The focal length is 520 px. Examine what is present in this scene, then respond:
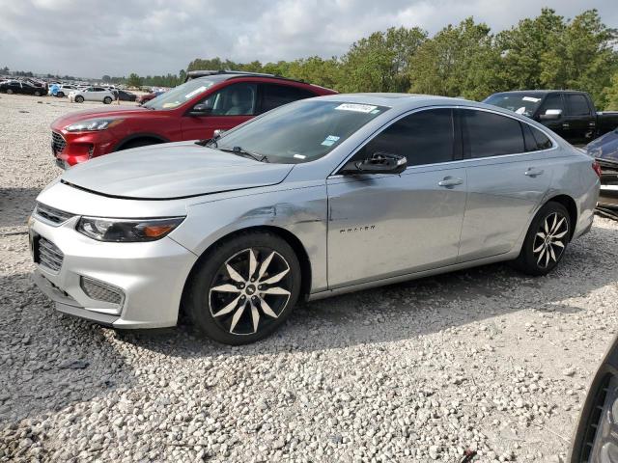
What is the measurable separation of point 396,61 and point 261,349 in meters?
70.0

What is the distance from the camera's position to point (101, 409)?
2.66m

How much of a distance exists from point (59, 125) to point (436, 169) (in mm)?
4986

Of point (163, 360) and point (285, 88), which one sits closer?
point (163, 360)

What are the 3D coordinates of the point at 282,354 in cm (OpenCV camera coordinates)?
(-17, 77, 329)

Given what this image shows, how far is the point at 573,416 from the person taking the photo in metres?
2.90

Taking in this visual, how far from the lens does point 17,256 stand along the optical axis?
4586mm

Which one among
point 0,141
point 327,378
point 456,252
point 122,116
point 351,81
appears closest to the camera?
point 327,378

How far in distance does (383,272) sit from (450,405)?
3.76 feet

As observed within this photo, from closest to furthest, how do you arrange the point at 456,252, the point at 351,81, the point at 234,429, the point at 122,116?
the point at 234,429 → the point at 456,252 → the point at 122,116 → the point at 351,81

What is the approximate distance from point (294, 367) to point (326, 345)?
1.16 feet

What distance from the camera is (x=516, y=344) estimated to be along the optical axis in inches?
144

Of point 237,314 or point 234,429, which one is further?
point 237,314

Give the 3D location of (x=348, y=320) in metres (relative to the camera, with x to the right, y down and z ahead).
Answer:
(0.29, 0.65, 3.82)

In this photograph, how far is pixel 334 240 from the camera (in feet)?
11.4

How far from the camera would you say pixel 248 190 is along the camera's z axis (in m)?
3.20

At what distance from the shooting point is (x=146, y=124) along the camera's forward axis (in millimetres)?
6539

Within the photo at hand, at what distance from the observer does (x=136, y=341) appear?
331 centimetres

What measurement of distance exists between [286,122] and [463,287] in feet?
6.95

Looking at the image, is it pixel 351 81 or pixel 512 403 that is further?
pixel 351 81

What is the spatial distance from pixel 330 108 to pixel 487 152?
1347mm

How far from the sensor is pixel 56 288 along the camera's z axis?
322cm

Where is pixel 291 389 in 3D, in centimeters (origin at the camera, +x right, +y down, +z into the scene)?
(-10, 89, 295)
